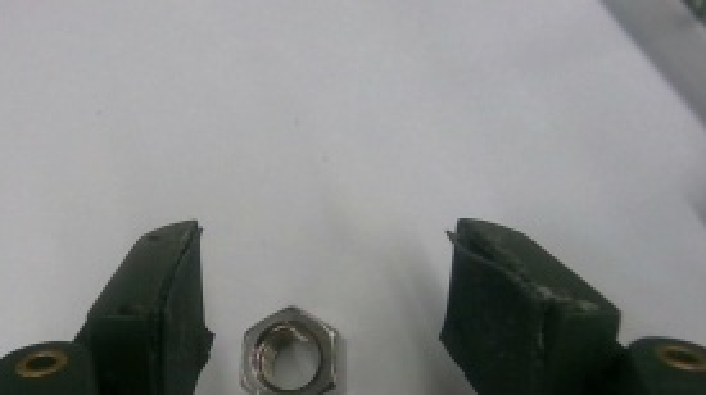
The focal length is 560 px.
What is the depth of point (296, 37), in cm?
15.8
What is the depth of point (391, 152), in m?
0.137
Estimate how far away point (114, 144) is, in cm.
16.1
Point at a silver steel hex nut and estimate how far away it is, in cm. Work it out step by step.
Pixel: (288, 327)
Edges: (242, 362), (340, 362)
Apparent size = 340 - 242 = 98 px
True size: about 2.0 cm
Depth = focal length * true size / apparent size = 560 * 2.0 / 98 = 11.4 cm
